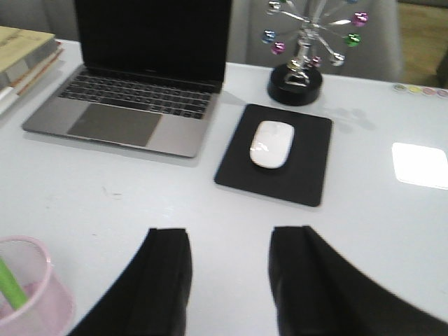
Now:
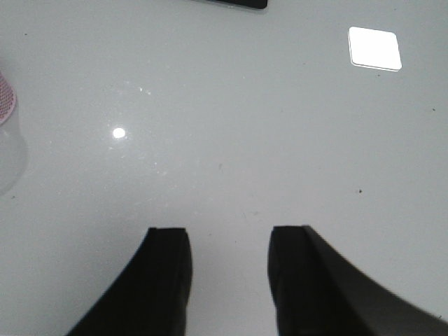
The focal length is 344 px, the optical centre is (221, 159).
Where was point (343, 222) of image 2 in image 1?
out of view
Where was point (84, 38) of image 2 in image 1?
hidden
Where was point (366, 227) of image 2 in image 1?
out of view
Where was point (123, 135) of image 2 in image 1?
out of view
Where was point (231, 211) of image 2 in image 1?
out of view
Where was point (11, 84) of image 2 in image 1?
[76, 293]
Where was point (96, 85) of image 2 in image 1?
hidden
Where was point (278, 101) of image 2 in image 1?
hidden
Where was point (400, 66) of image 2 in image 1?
out of view
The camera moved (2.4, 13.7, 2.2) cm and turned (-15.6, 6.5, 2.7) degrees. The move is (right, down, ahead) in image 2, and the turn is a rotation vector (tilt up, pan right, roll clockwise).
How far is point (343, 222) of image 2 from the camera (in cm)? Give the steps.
Same point in image 1: out of view, so can't triangulate
Depth ~ 34.9 cm
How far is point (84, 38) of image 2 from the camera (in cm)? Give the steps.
Same point in image 1: hidden, so can't triangulate
Depth ~ 43.1 cm
